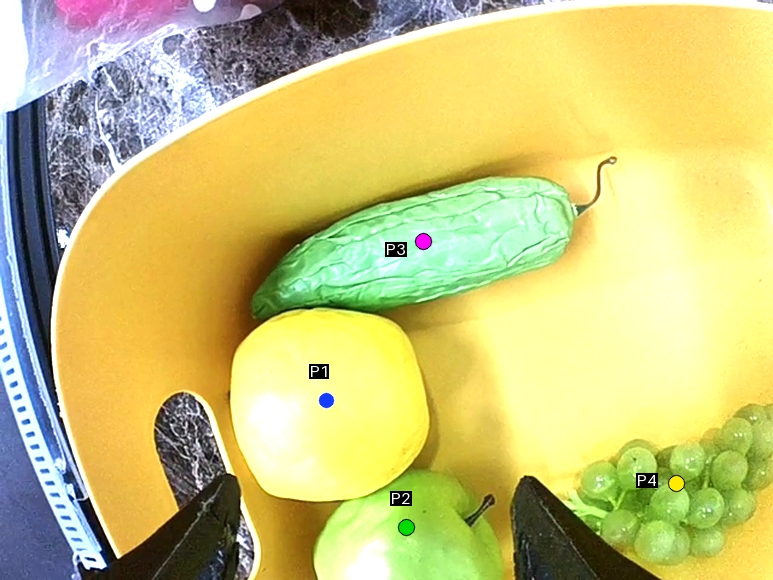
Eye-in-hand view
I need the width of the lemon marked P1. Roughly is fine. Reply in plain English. The real width of the lemon marked P1 is roughly 67 mm.
